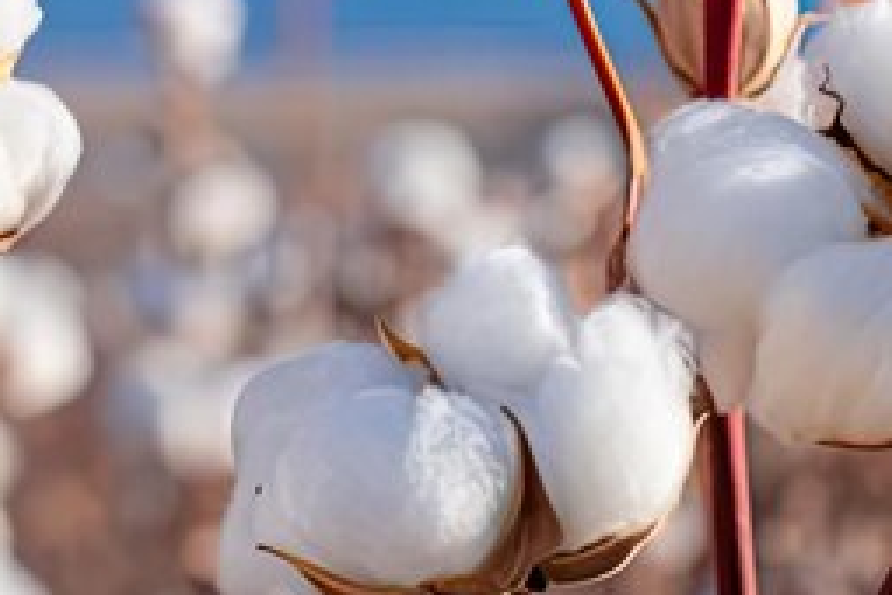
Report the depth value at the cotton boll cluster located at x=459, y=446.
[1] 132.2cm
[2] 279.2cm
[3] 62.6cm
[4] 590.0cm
3
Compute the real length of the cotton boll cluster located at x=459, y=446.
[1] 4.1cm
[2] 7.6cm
2
